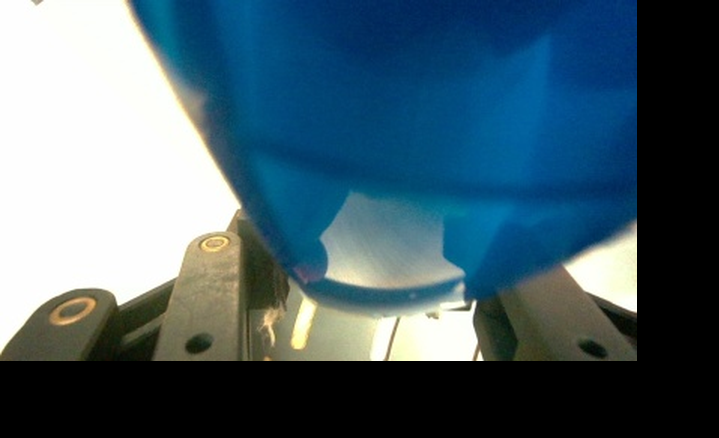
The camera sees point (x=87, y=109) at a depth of 19.9 cm.
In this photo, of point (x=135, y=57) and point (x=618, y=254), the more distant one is point (x=135, y=57).
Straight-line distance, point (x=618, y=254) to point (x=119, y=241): 26.1 cm.
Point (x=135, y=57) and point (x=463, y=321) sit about 24.2 cm from each other.
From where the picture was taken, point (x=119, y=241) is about 18.0 cm away.
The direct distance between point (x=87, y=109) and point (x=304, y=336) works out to 18.5 cm.
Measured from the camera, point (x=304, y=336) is 16.3 cm away.
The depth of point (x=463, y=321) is 16.0 cm.
